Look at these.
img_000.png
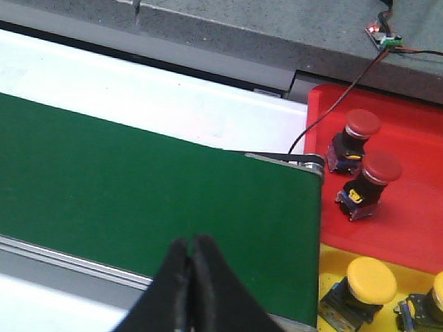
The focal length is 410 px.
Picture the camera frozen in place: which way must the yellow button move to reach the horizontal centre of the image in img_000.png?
left
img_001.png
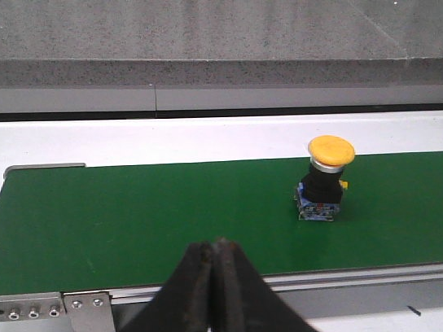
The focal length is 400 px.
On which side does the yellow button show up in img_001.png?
right
